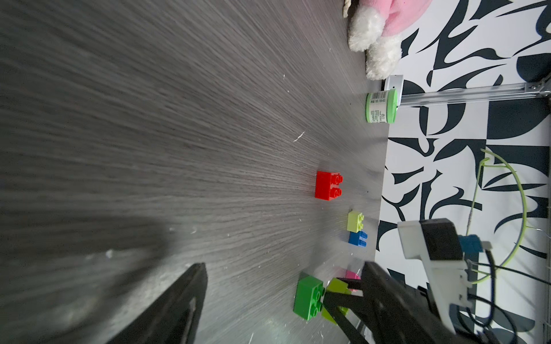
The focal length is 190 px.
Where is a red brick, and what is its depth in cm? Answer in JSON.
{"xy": [328, 186], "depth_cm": 23.1}
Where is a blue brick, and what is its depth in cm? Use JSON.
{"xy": [357, 238], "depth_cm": 38.2}
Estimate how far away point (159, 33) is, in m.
0.088
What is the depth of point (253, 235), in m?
0.153
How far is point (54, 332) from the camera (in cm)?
6.9
